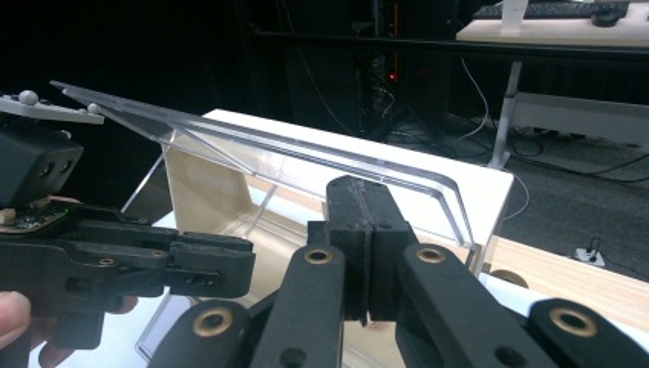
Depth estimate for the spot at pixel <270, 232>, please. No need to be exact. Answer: That's 353 mm.
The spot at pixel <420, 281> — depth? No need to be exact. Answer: Around 63 mm.
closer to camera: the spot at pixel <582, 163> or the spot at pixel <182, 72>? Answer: Should be the spot at pixel <182, 72>.
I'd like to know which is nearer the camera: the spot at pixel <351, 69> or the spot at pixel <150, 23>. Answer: The spot at pixel <150, 23>, by the look of it.
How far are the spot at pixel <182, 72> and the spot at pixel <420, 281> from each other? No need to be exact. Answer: It's about 1137 mm.
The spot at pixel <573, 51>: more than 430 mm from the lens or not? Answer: Yep
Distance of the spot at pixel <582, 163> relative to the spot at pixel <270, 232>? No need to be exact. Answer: approx 1799 mm
